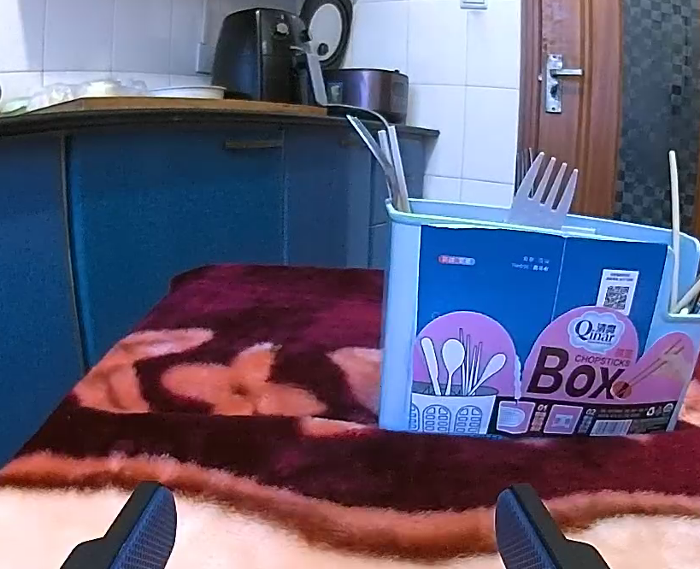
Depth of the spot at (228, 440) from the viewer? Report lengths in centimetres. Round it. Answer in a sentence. It's roughly 25 centimetres from the lens.
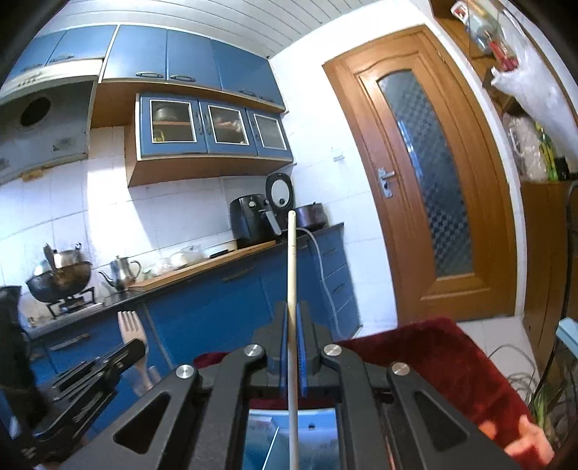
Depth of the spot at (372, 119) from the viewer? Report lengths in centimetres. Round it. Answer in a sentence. It's roughly 111 centimetres from the lens.
